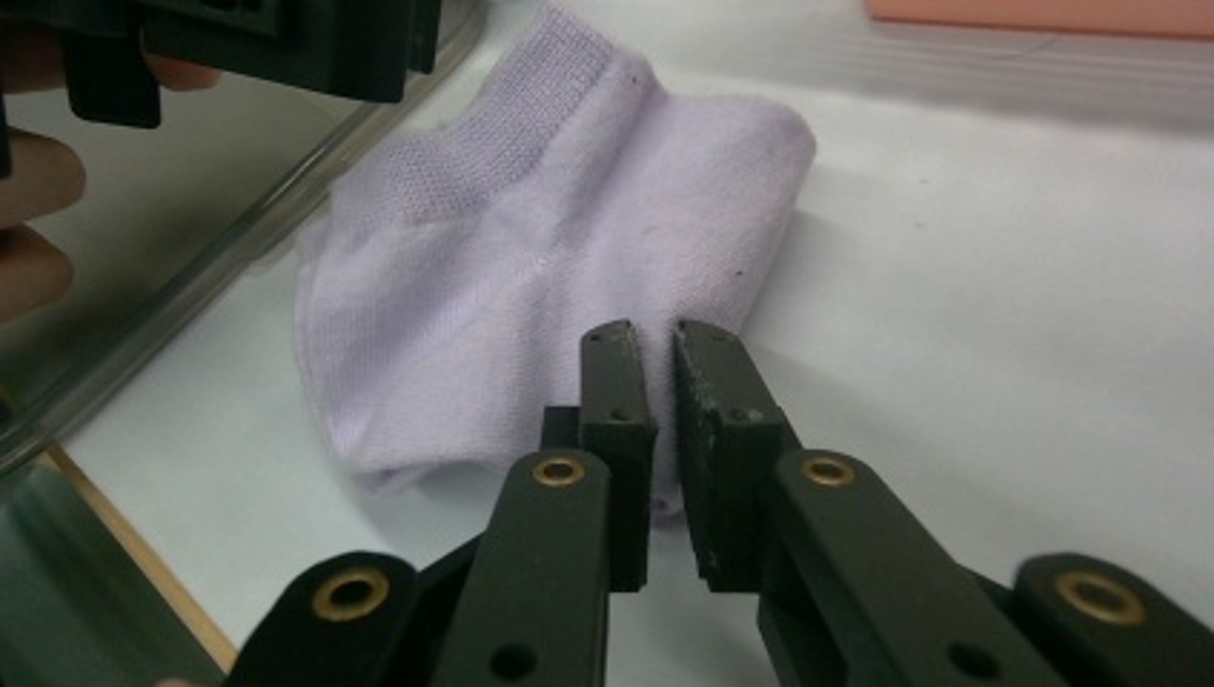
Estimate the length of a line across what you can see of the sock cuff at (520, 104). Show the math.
Physical size ≈ 4.9 cm
Edge pixels: (401, 209), (599, 35)
Size in the image = √((599 - 401)² + (209 - 35)²) = 264 px
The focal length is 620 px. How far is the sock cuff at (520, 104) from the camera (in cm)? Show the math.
Depth = focal length × physical size / size in the image = 620 × 4.9 / 264 = 11.5 cm
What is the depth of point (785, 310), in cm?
12.7
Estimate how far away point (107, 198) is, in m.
0.232
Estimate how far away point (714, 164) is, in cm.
10.5
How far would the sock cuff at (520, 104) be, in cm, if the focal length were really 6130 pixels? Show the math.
Depth = focal length × physical size / size in the image = 6130 × 4.9 / 264 = 113.8 cm
